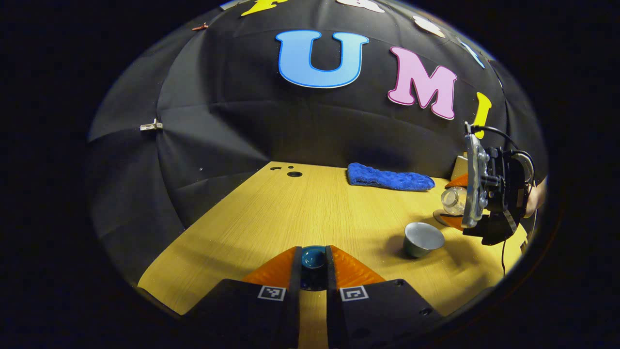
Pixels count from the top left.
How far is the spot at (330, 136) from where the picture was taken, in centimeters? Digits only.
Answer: 56.5
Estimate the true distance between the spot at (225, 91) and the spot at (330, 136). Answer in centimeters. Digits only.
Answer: 46.9
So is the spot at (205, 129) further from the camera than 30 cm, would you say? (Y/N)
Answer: Y
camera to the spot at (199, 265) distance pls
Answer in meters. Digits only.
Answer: 0.150
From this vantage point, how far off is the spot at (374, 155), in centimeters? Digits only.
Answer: 58.1
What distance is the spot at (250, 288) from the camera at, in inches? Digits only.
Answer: 2.5
